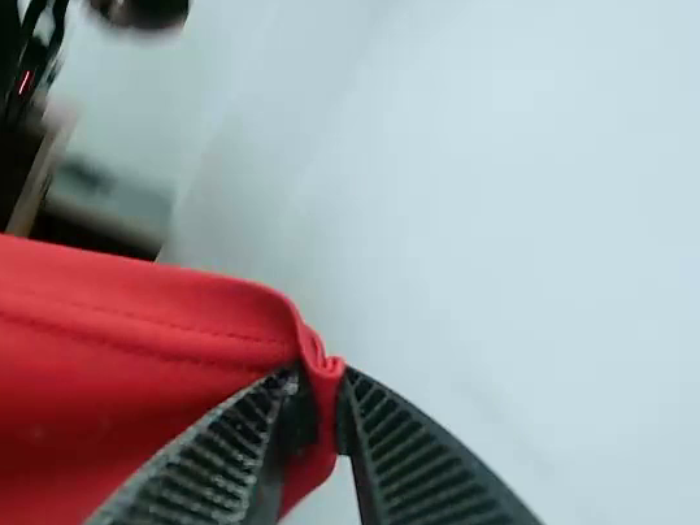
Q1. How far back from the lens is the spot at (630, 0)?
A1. Close to 764 millimetres.

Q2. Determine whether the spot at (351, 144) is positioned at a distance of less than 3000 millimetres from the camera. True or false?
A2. True

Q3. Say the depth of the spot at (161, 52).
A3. Close to 1422 millimetres.

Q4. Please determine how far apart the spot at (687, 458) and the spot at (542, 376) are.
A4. About 165 millimetres apart.

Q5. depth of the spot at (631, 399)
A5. Approximately 596 millimetres.

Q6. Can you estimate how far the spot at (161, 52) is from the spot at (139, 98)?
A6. 120 millimetres

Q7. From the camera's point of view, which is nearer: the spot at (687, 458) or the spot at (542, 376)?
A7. The spot at (687, 458) is closer to the camera.

